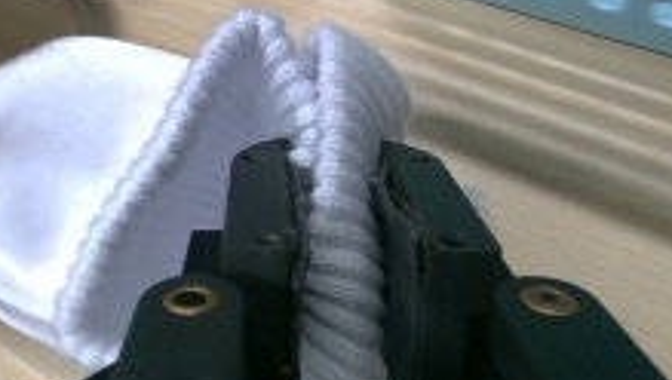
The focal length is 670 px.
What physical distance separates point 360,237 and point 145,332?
3.7 centimetres

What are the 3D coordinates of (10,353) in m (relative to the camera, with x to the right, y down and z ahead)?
(-0.106, 0.053, 0.210)

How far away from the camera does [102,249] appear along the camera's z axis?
115 millimetres

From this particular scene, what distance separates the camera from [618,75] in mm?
182

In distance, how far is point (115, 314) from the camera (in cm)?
11.7

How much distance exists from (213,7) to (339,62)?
13.4cm

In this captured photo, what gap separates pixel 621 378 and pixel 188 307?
0.137 ft

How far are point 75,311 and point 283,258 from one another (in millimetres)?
58

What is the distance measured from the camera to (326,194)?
0.314 ft

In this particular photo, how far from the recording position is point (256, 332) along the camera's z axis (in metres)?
0.07

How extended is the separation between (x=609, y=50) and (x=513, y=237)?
5.8 centimetres

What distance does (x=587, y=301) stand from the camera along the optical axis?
0.07 m

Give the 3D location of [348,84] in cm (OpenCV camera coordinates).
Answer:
(0.2, -1.7, 11.0)

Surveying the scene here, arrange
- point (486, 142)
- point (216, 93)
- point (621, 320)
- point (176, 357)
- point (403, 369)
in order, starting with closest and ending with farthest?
point (176, 357) → point (403, 369) → point (216, 93) → point (621, 320) → point (486, 142)

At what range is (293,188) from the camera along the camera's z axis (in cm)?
9.3

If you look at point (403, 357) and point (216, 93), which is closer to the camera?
point (403, 357)

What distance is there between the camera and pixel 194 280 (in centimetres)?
7.3

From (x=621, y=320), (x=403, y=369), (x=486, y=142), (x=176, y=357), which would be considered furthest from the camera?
(x=486, y=142)

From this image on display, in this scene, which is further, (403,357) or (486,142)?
(486,142)

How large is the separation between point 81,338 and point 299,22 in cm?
13.5

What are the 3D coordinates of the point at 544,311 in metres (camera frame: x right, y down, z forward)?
(0.021, 0.012, 0.071)

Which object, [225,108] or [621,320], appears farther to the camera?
[621,320]

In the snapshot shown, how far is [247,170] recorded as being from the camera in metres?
0.09
